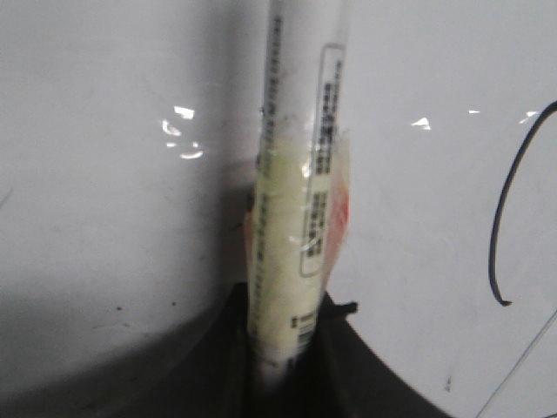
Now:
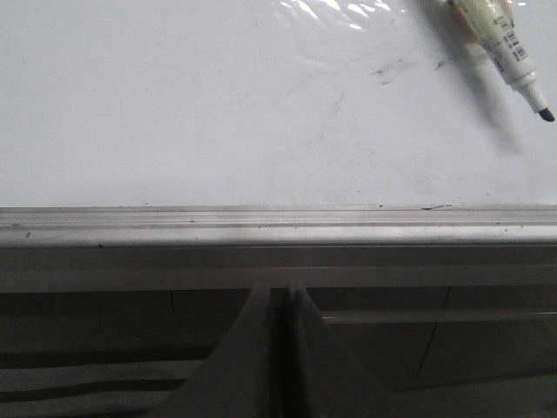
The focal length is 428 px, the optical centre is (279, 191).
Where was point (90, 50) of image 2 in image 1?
out of view
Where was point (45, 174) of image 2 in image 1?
out of view
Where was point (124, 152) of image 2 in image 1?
out of view
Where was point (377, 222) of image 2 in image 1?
out of view
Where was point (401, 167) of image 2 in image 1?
out of view
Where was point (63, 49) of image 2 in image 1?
out of view
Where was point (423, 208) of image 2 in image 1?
out of view
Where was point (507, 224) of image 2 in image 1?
out of view
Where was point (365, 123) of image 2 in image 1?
out of view
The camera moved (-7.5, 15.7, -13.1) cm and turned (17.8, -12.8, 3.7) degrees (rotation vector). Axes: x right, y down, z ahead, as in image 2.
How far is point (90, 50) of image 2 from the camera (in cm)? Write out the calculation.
Match in image 1: out of view, so can't triangulate
Depth ≈ 21.3 cm
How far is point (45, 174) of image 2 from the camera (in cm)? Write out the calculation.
Match in image 1: out of view, so can't triangulate
Depth ≈ 20.6 cm
